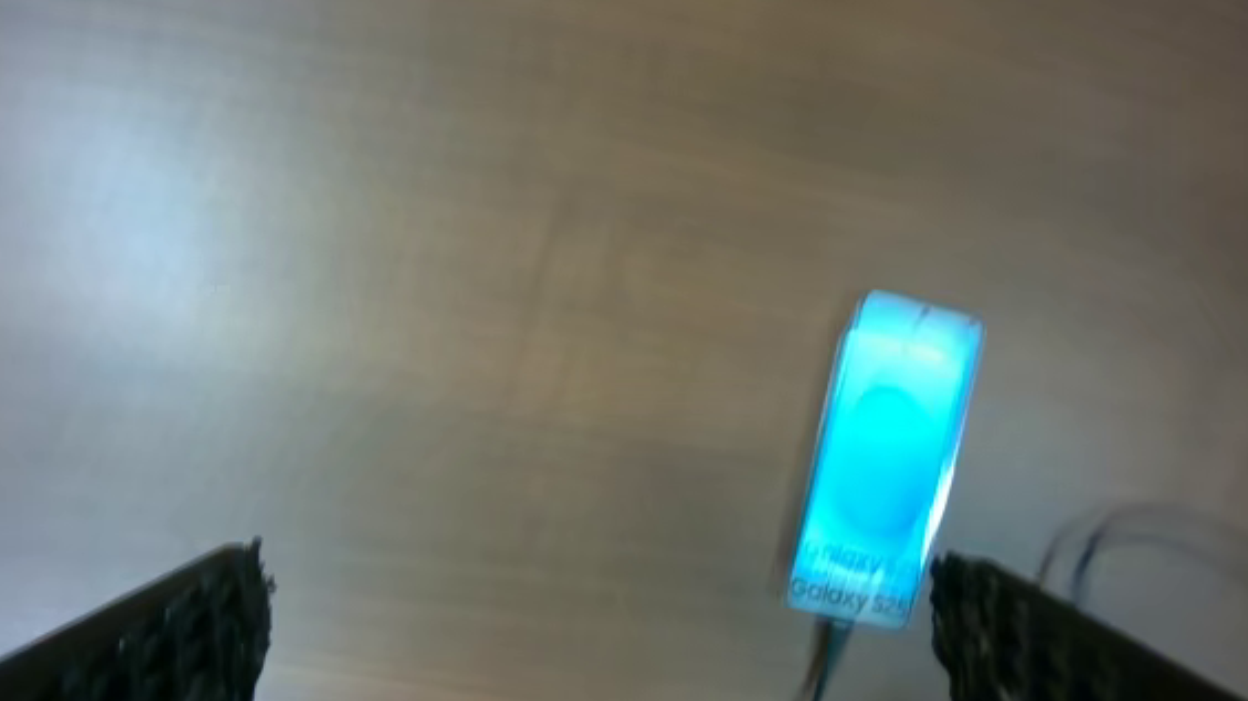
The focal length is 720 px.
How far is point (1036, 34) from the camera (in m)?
0.380
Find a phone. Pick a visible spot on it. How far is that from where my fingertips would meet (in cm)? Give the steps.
Where the fingertips would meet: pixel (609, 589), depth ≈ 9.5 cm
Phone: pixel (908, 346), depth ≈ 35.8 cm
Forward = object depth - fingertip depth = 35.8 - 9.5 = 26.3 cm
Right of the fingertips ≈ 14.7 cm
Down from the fingertips ≈ -2.9 cm
Distance = √(forward² + right² + down²) = √(26.3² + 14.7² + (-2.9)²) = 30.3 cm
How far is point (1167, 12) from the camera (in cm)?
39.3
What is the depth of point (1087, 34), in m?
0.385
